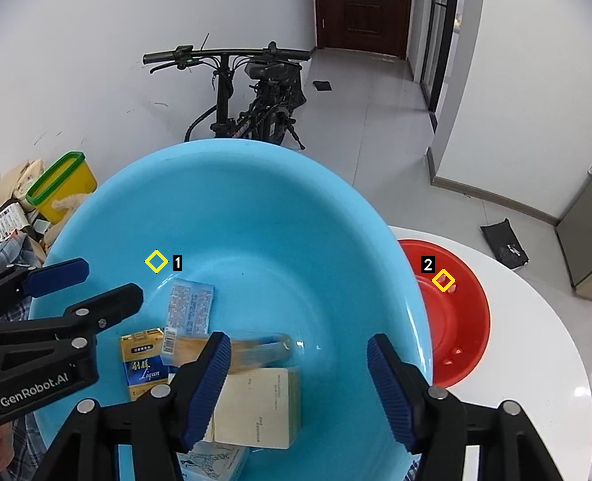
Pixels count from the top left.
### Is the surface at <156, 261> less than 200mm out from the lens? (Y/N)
N

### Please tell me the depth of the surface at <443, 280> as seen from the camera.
272mm

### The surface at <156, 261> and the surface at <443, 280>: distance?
306mm

